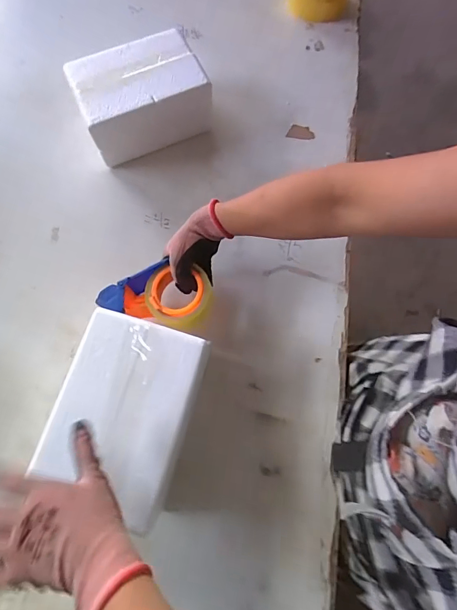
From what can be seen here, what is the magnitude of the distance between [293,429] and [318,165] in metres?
0.465

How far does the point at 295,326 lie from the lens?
24.74 inches

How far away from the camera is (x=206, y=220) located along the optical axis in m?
0.491

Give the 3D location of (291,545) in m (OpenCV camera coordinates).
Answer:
(0.079, 0.304, 0.549)

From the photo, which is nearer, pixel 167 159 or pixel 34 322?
pixel 34 322

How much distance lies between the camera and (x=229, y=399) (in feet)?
1.930

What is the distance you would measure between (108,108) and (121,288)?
0.305m

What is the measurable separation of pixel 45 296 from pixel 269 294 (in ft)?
1.222

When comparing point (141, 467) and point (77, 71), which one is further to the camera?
point (77, 71)

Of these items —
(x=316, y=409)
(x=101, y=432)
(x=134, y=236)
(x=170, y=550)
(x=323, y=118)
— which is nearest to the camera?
(x=101, y=432)

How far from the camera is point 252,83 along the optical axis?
2.562 feet

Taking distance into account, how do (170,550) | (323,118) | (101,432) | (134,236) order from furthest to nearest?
(323,118), (134,236), (170,550), (101,432)

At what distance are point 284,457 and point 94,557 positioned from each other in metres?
0.303

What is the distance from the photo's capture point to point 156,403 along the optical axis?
1.547 feet

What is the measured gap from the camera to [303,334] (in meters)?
0.625

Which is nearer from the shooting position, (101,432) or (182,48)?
(101,432)

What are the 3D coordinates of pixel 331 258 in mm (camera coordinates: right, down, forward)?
(169, -81, 639)

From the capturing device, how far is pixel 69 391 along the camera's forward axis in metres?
0.463

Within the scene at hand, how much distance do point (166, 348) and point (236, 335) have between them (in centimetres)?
16.2

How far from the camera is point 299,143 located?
71.0 centimetres

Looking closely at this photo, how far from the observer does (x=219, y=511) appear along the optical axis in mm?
552

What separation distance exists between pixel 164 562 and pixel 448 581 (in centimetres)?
36.0

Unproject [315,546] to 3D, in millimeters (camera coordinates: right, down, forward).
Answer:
(110, 304, 548)
